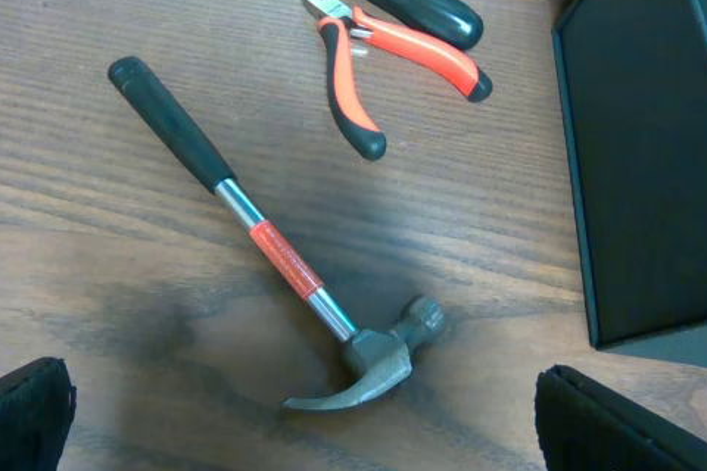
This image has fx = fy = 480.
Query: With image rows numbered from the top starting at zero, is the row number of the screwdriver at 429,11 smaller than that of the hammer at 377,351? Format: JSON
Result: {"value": "yes"}
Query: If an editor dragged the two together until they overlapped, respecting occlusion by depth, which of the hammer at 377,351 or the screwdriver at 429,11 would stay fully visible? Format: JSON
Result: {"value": "the hammer"}
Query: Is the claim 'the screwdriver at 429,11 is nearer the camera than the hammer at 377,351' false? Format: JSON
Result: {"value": "yes"}
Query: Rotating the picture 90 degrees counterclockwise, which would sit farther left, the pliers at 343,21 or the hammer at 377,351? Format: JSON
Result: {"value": "the pliers"}
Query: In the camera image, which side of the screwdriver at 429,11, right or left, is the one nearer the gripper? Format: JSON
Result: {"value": "left"}
